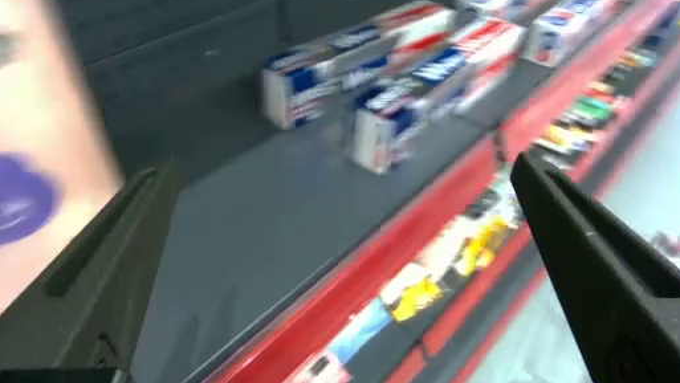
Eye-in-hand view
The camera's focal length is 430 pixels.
Point (x=121, y=86) or point (x=639, y=176), farther from camera?
Answer:
Point (x=639, y=176)
Estimate the real-world distance between point (x=619, y=27) and point (x=336, y=70). No need to be exact.
Answer:
415 mm
How far away from the viewer does point (x=619, y=27) sit? No need to be exact.
Answer:
580 mm
Tell which is farther away: point (x=336, y=70) or point (x=316, y=11).
Answer:
Point (x=316, y=11)
Depth estimate for point (x=357, y=274), please. No need to be exact.
Answer:
317 mm
How far is point (x=416, y=199) from where the picture was taken? No need to be exact.
Answer:
357 mm
